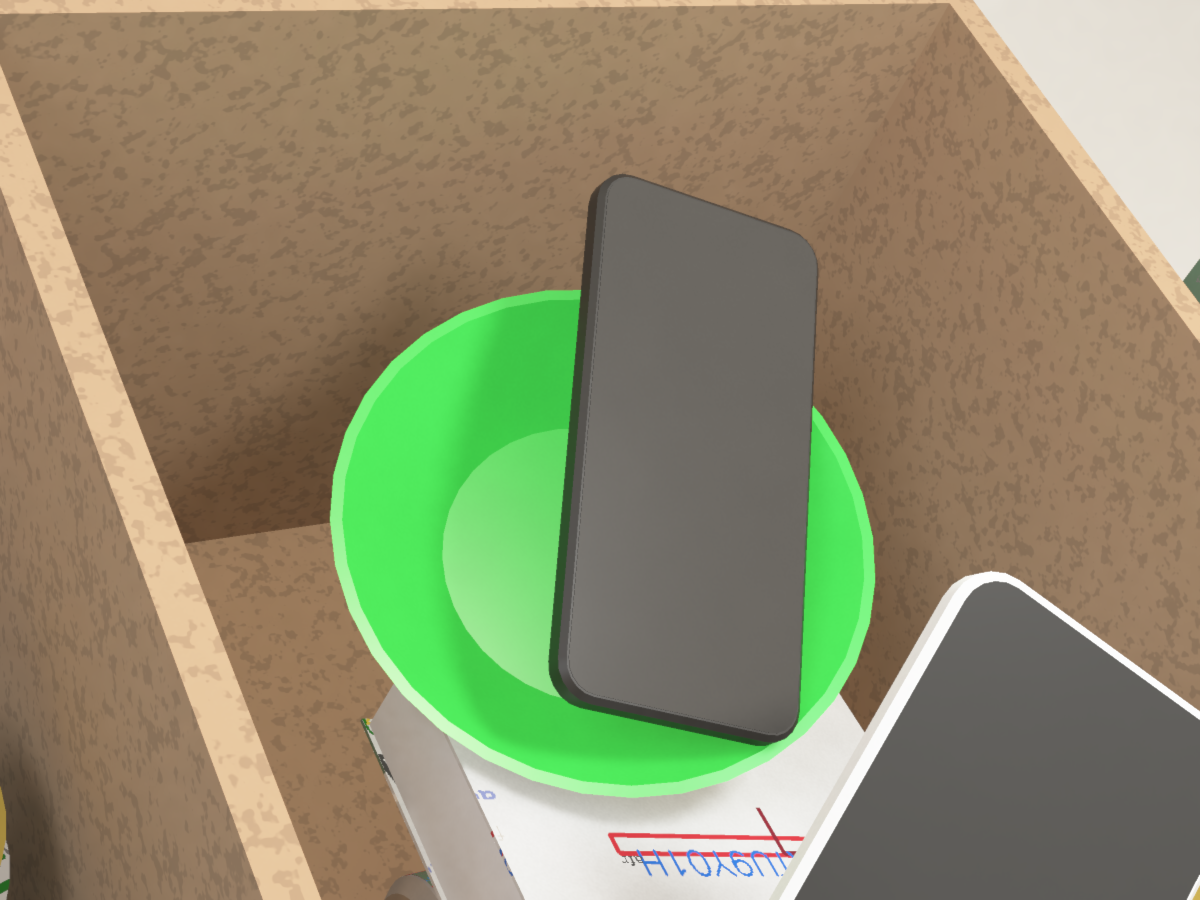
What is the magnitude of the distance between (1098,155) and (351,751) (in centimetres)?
52.7

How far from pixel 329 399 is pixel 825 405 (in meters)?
0.162

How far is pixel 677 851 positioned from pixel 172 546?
0.181m

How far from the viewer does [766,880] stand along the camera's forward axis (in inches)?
21.02

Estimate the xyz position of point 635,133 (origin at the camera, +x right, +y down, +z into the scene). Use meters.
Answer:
(0.010, -0.090, 0.604)

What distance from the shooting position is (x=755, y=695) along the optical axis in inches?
20.45

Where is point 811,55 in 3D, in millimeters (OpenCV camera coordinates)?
(61, -113, 609)

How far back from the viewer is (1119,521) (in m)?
0.582

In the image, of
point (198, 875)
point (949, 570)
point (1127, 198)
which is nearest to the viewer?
point (198, 875)

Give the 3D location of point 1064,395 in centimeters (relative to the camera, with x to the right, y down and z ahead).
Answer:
(13.0, -1.5, 59.5)

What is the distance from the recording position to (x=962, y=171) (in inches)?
24.42

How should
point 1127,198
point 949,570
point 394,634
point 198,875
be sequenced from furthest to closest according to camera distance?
1. point 1127,198
2. point 949,570
3. point 394,634
4. point 198,875

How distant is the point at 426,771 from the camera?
52.5 centimetres

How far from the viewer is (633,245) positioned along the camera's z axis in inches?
21.31

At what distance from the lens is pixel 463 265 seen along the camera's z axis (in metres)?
0.619

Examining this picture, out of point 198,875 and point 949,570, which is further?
point 949,570

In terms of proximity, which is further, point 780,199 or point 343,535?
point 780,199

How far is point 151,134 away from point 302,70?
4.1 cm

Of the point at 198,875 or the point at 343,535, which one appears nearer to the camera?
the point at 198,875

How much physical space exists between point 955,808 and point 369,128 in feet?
0.799

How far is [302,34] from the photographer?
1.707 ft

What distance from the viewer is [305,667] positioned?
658mm

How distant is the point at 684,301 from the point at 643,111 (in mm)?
79
